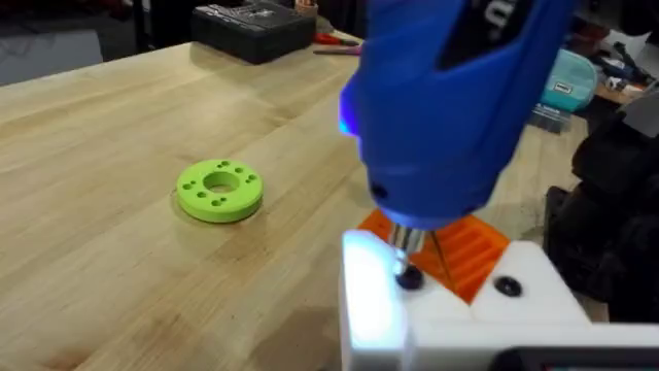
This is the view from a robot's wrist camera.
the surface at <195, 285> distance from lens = 31.8cm
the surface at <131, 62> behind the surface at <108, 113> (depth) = 13.0cm
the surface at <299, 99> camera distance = 63.9cm
